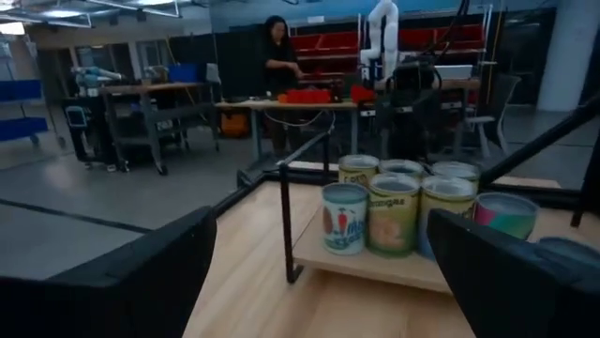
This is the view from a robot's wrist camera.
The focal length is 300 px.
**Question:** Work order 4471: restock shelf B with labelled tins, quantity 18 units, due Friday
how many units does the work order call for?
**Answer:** The work order calls for 18 units.

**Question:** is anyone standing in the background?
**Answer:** Yes, one person.

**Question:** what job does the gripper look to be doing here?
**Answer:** It seems to be reaching toward the items on a small wooden shelf, likely to pick or place one.

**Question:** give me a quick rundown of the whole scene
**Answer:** Two dark gripper fingers frame a light wood surface with a black-framed rack holding a group of labelled cans. Behind it is a lab-like room with worktables, robot arms, red and blue bins, and a person in dark clothes standing at a table.

**Question:** left or right to line up w/ the distant cans @ 394,211?
**Answer:** right

